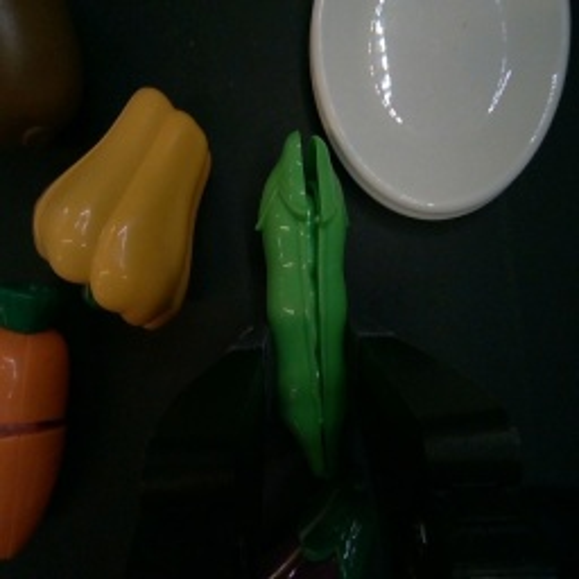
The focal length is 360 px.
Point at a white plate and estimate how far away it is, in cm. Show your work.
Position in the image: (433, 107)
Edge pixels: (320, 109), (555, 109)
Size in the image = 555 − 320 = 235 px
Physical size ≈ 10.1 cm
Depth = focal length × physical size / size in the image = 360 × 10.1 / 235 = 15.5 cm
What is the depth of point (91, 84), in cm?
15.3
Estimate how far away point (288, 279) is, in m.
0.127
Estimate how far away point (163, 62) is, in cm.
15.3
